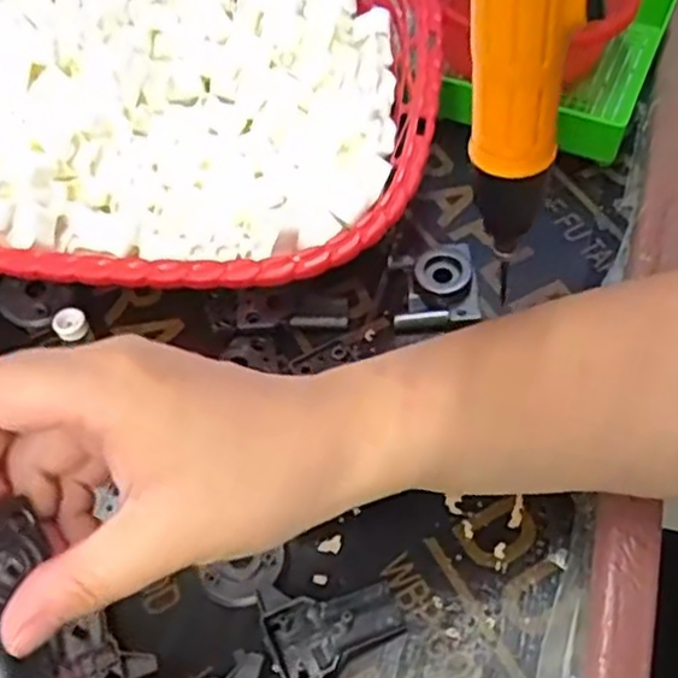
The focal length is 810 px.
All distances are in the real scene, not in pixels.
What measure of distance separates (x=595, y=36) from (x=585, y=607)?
350 millimetres

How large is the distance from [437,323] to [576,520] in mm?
130

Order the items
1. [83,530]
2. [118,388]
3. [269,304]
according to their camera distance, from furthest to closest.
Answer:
[269,304]
[83,530]
[118,388]

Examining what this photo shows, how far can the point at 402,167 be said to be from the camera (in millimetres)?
409

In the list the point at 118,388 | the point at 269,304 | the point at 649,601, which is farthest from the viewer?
the point at 269,304

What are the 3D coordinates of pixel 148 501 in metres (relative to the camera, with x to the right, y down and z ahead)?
(-0.057, 0.050, 0.252)

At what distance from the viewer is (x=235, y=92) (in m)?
0.494

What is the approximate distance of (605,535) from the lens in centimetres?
36.4

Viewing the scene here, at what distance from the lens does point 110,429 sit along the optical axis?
0.247 metres

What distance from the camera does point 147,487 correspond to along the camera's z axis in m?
0.252

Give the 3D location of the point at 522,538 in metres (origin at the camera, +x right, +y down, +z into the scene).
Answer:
(0.087, 0.095, 0.375)

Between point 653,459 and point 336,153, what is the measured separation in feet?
0.763

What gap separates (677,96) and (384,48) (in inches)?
8.39

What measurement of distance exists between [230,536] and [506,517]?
0.547 ft

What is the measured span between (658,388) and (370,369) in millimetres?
114

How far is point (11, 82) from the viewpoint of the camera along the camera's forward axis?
0.453m

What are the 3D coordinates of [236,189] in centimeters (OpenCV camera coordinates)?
(-5.5, -8.2, 45.8)

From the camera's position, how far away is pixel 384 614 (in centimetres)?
35.8

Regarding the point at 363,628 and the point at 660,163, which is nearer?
the point at 363,628

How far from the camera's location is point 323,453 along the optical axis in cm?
27.4

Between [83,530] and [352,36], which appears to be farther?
[352,36]

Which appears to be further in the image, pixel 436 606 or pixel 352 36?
pixel 352 36

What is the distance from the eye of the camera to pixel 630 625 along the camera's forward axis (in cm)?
33.9
